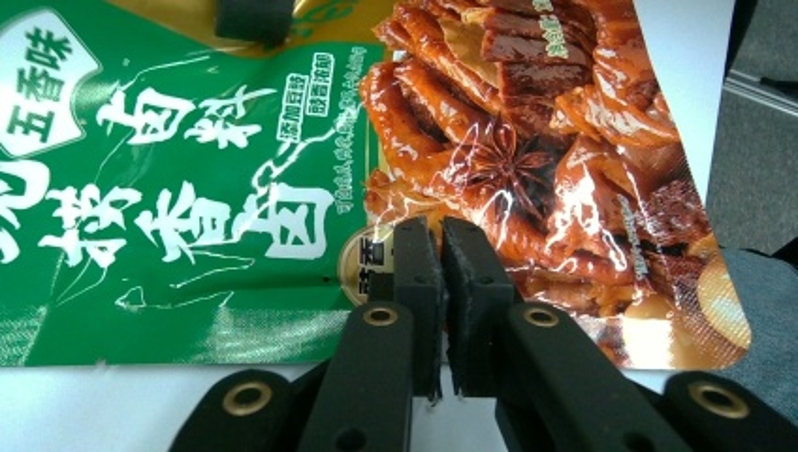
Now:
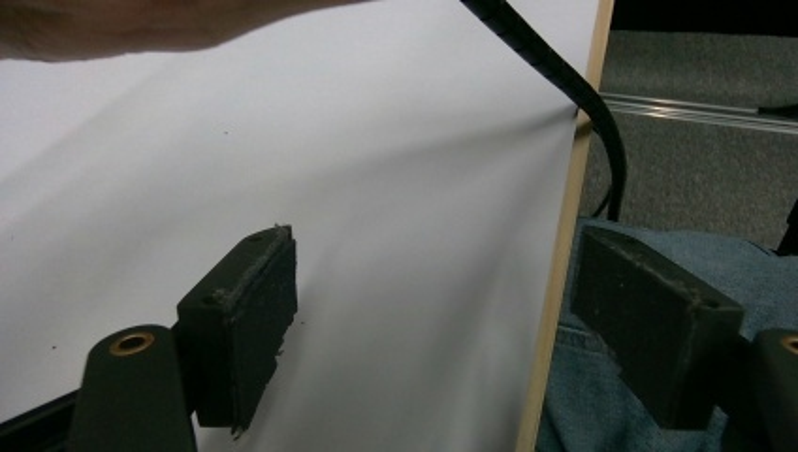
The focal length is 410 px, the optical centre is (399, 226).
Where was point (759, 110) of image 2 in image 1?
[761, 80]
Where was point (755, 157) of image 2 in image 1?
[742, 130]
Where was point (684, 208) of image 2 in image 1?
hidden
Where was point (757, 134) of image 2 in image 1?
[751, 106]
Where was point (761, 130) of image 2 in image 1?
[755, 102]
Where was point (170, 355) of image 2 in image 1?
on the gripper
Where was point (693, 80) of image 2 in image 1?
hidden
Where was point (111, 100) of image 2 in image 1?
out of view
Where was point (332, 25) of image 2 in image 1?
out of view
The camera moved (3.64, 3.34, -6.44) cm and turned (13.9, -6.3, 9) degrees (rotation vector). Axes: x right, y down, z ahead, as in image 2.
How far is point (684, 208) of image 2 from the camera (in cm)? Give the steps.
In image 1: hidden, so can't triangulate
Depth by eye ≈ 96.9 cm
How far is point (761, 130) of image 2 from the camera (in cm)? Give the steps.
In image 1: (755, 102)
Lens distortion: small
Without the rotation = (755, 102) rotated by (-13.9, 6.3, -9) degrees = (798, 138)
Parallax in x = 798 - 761 = 37 px
Pixels from centre = 798 - 399 = 399 px
Depth = (focal length * move right - pixels from centre * move ahead) / parallax = (410 * 3.64 - 399 * (-6.44)) / 37 = (1492.4 - (-2569.56)) / 37 = 4061.96 / 37 = 109.8 cm
